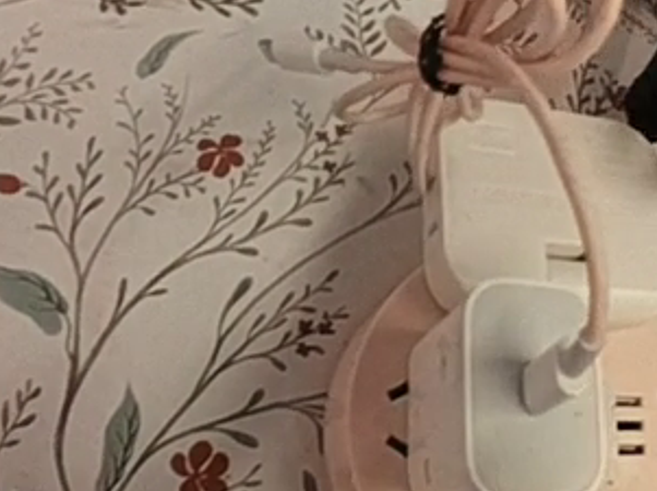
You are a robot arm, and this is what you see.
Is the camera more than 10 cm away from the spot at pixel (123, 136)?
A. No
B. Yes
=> B
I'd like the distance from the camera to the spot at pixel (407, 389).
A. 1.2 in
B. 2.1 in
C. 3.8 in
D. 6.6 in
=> D
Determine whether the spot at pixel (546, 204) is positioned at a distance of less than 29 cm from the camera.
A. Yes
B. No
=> A
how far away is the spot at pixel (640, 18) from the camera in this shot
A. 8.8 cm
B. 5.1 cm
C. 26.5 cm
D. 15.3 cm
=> C
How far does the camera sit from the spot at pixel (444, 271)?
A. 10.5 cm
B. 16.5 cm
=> B
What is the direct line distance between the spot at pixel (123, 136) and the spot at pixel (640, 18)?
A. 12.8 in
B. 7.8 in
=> B
